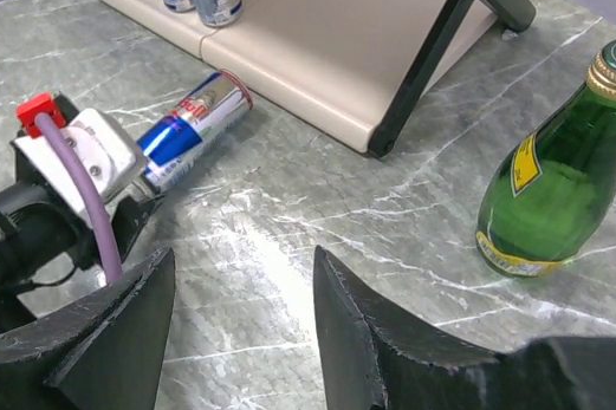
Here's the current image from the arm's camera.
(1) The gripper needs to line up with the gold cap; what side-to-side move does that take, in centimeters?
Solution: right 16.4
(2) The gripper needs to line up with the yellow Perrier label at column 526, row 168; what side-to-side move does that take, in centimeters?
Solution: right 16.1
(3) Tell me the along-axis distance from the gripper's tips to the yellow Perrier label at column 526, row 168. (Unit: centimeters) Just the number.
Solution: 10.7
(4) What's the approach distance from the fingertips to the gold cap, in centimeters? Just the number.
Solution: 10.0
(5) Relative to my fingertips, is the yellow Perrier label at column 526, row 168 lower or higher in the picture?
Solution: higher
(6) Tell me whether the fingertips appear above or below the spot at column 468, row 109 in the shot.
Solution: below
